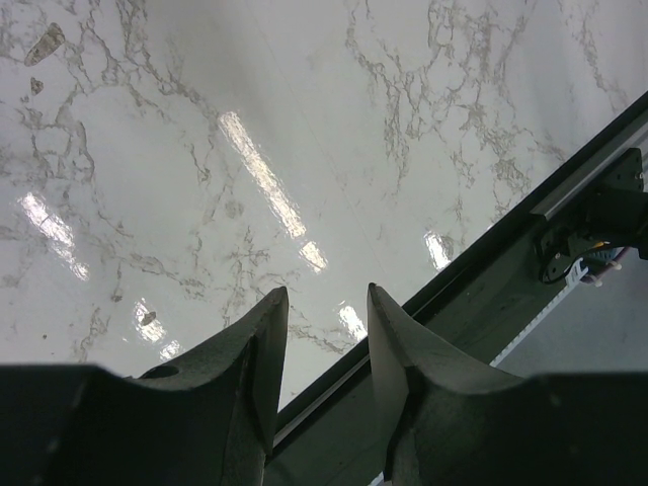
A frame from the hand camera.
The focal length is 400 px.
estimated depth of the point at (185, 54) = 24 cm
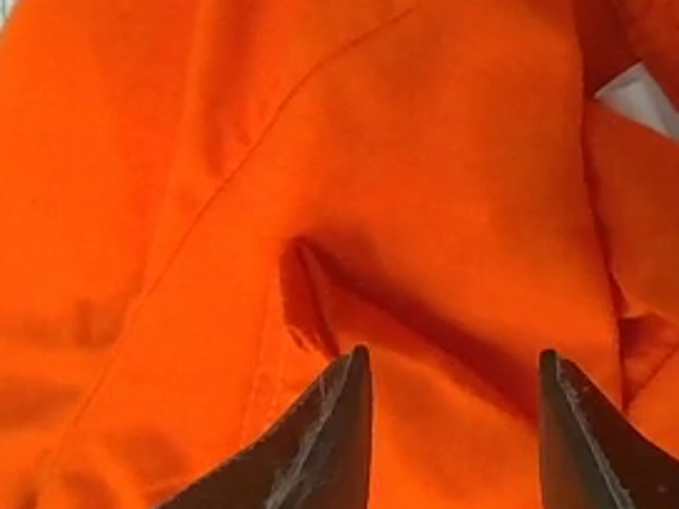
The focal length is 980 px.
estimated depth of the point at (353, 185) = 19 cm
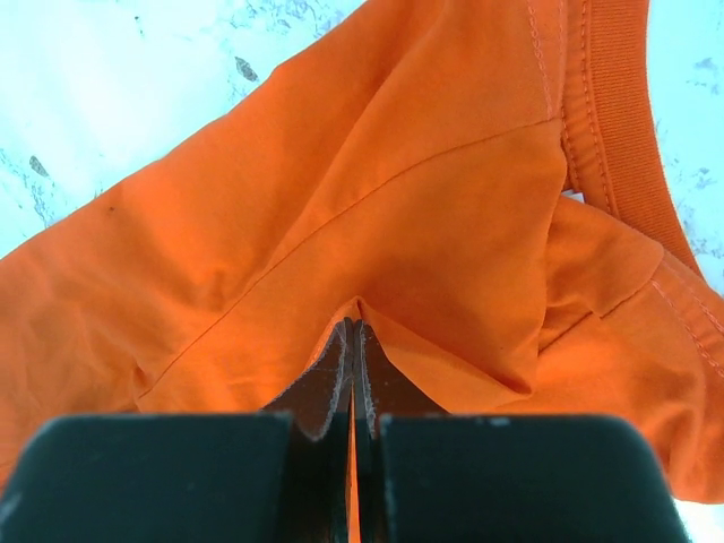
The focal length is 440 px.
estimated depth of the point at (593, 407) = 16 cm
